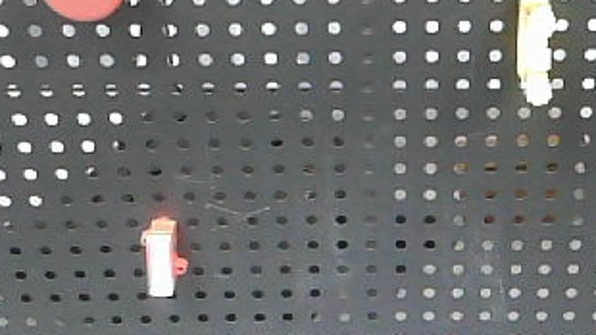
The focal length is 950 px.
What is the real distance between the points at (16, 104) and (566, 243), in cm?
29.3
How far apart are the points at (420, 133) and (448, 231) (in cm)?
6.0
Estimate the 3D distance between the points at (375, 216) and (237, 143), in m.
0.083
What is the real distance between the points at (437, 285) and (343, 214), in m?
0.068
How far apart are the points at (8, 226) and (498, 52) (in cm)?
27.6
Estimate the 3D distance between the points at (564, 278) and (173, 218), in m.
0.213
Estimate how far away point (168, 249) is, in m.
0.491
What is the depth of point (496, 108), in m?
0.478
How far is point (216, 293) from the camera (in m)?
0.525
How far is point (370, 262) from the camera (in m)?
0.517
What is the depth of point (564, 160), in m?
0.488
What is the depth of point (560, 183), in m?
0.493
